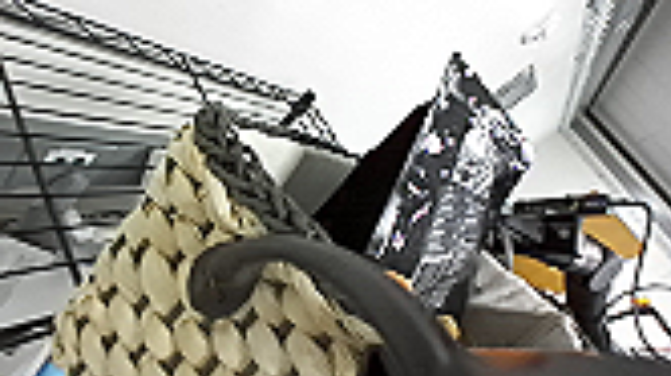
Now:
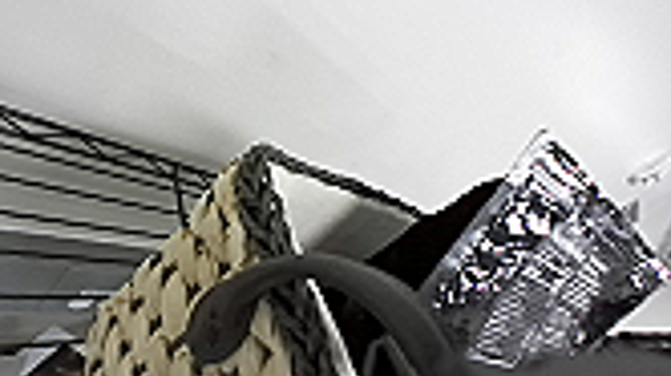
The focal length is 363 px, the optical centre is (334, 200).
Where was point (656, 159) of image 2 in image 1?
[543, 18]
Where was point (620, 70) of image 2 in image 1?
out of view
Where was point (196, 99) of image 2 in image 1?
out of view
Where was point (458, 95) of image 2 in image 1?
out of view
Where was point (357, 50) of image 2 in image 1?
out of view
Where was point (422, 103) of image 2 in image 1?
out of view
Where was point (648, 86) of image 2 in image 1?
out of view
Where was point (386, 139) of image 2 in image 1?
out of view
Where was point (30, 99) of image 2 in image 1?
out of view
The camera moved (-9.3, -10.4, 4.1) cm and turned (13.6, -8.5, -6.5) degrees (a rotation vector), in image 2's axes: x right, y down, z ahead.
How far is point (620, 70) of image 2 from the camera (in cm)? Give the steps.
Same point in image 1: out of view, so can't triangulate
Estimated depth ≈ 68.9 cm
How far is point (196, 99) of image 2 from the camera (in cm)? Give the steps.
Same point in image 1: out of view, so can't triangulate
Estimated depth ≈ 39.7 cm
